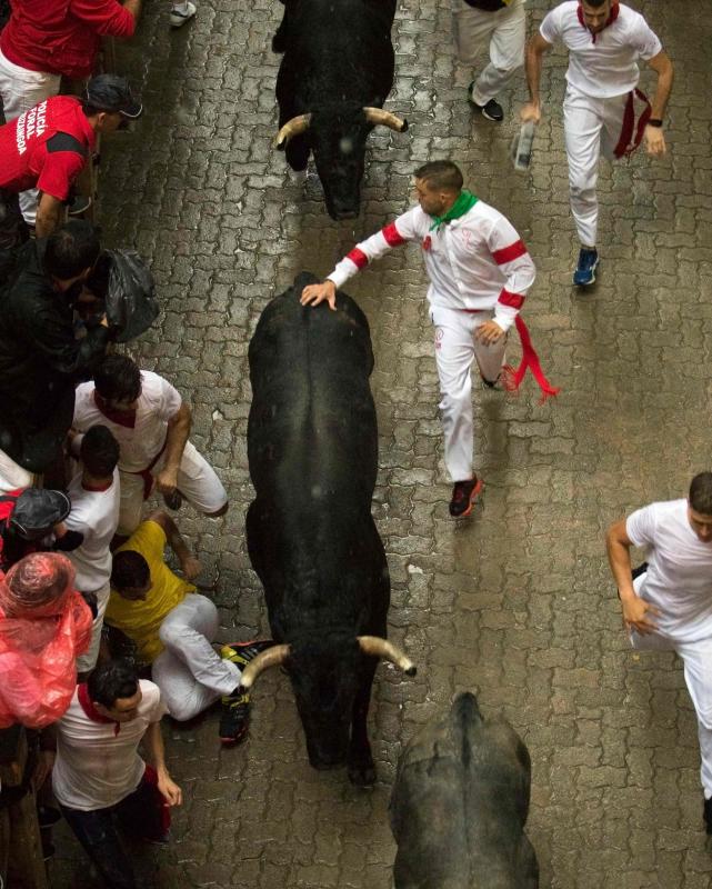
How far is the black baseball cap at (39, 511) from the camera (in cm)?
1245.4
